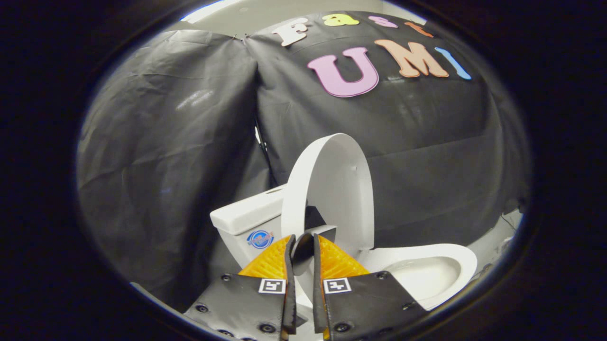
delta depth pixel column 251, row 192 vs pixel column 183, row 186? Estimated 237 millimeters.
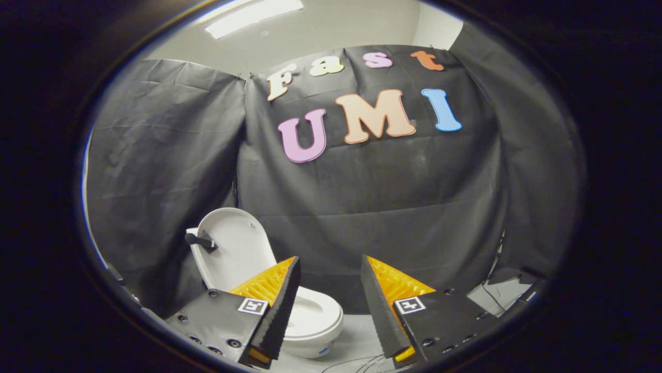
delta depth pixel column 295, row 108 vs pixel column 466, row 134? Estimated 233 millimeters.
